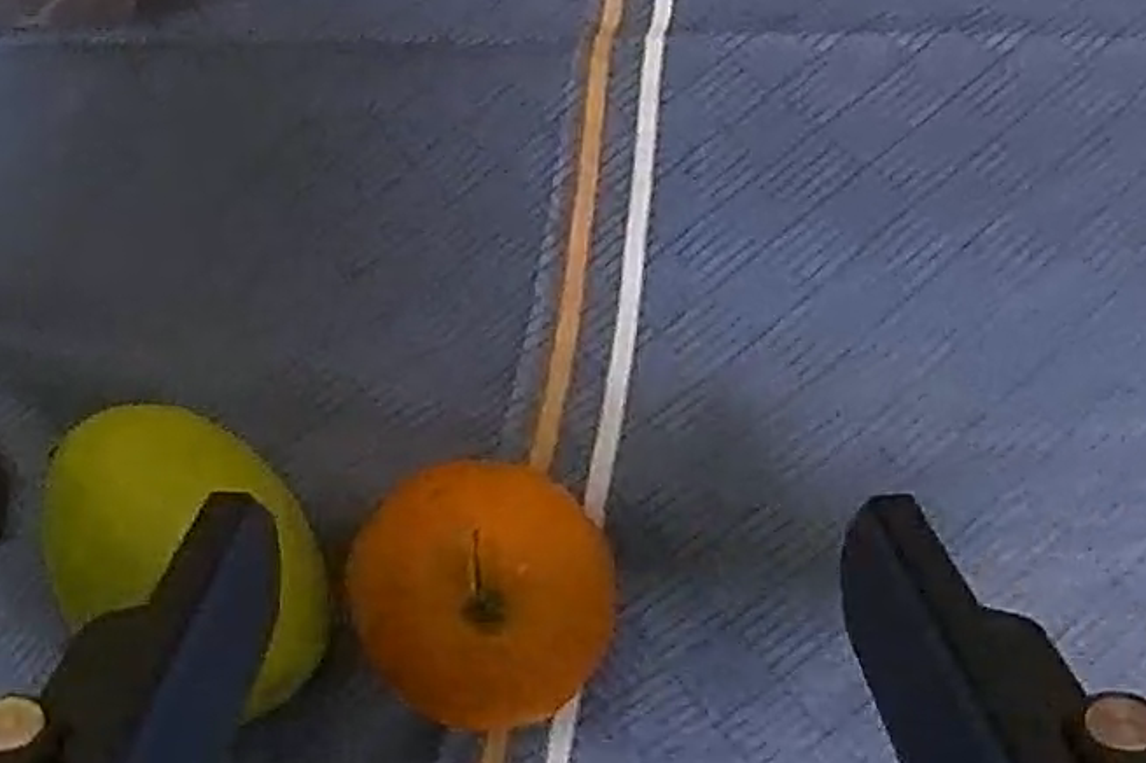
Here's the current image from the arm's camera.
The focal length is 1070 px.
### Suppose a straight sweep across the picture passes the green fruit at x=123, y=490 and then the orange at x=483, y=578. Does it end on the left or right side?
right

### Copying the photo's arrangement of the orange at x=483, y=578 and the green fruit at x=123, y=490 onto a shelf, which side would the green fruit at x=123, y=490 occupy, left or right?
left

